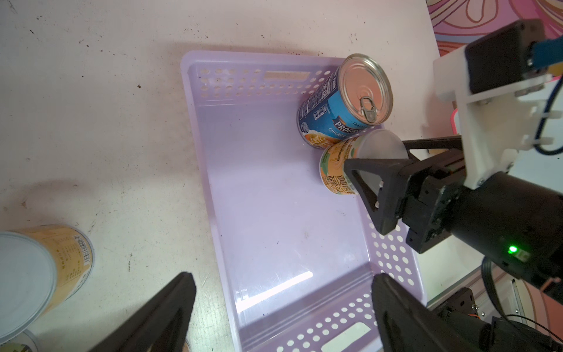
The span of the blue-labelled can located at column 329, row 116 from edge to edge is 76 mm.
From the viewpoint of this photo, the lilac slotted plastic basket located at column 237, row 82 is 239 mm away.
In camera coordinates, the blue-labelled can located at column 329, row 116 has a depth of 253 mm.
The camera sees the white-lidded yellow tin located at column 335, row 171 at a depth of 271 mm.
